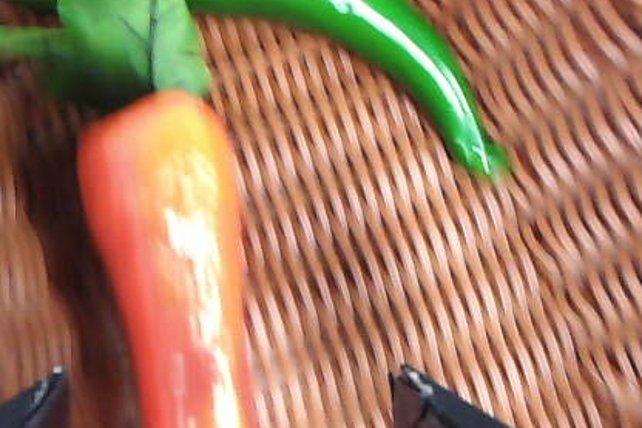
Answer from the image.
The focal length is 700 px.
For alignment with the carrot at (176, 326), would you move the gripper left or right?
left
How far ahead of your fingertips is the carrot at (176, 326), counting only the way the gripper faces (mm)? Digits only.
36
